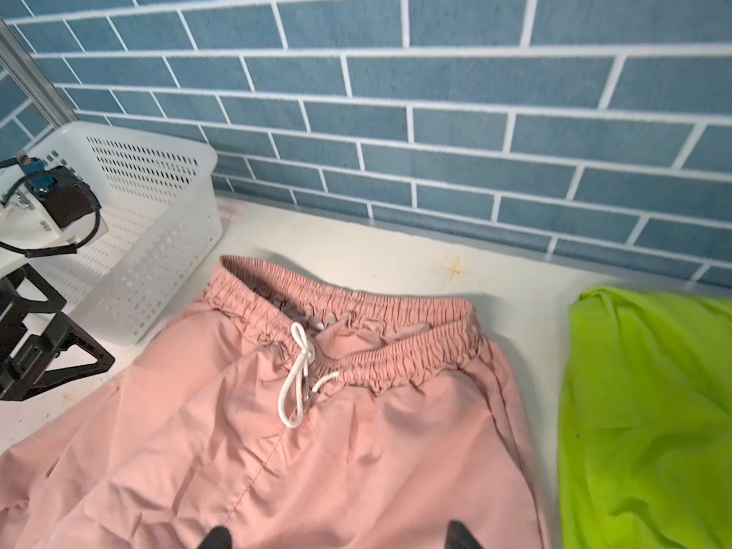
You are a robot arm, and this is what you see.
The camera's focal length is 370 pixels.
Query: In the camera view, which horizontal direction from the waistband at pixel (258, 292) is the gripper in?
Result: right
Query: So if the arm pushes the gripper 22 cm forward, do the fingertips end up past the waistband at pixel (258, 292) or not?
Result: no
